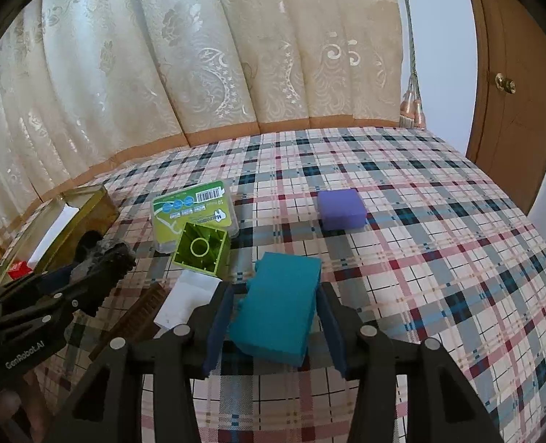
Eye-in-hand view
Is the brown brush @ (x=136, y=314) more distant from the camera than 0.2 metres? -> No
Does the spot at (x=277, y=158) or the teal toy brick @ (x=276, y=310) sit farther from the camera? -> The spot at (x=277, y=158)
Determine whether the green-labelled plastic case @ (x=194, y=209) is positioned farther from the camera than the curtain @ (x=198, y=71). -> No
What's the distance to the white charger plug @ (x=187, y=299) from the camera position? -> 14 centimetres
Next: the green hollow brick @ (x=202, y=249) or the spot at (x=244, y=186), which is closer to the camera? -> The green hollow brick @ (x=202, y=249)
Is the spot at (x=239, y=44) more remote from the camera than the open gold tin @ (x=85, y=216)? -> Yes
